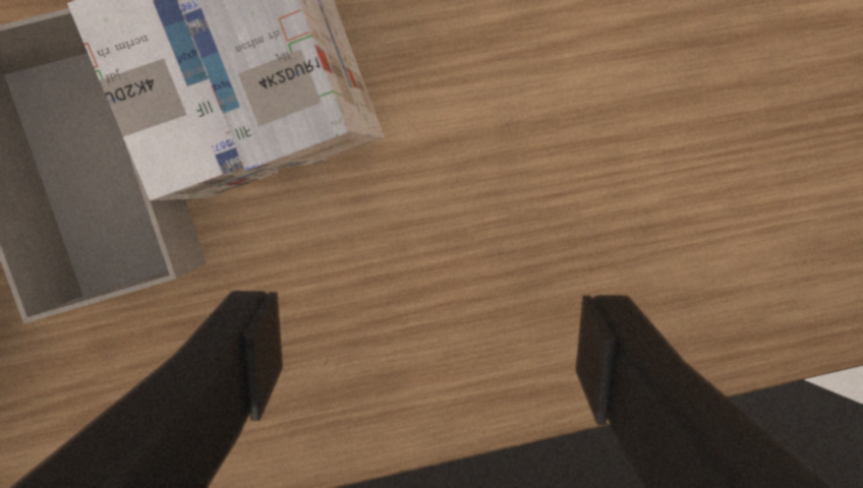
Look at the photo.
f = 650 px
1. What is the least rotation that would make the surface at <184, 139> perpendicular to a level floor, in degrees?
90 degrees.
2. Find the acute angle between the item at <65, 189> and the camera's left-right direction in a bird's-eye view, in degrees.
74 degrees.
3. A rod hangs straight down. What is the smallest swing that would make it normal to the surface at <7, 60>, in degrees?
90 degrees.
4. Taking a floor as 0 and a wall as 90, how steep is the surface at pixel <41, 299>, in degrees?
90 degrees.
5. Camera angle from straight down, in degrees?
8 degrees.
